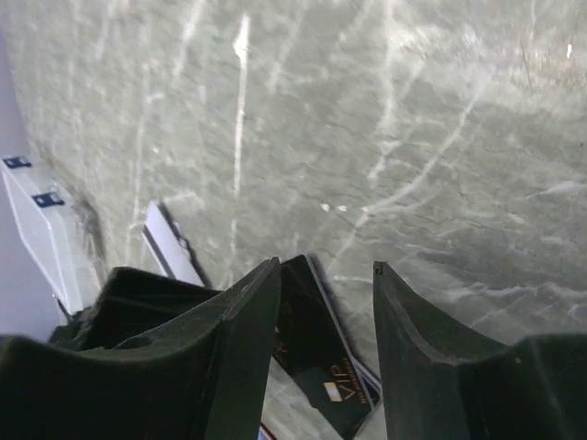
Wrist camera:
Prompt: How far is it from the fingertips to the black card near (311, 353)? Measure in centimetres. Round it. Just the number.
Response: 9

